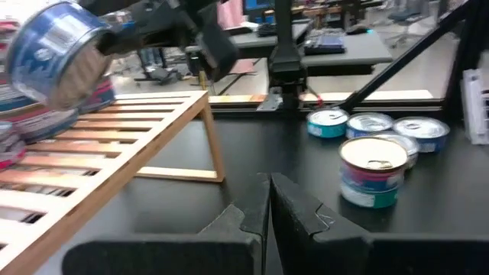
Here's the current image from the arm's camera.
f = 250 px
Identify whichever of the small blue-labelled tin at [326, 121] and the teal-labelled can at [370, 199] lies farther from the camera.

the small blue-labelled tin

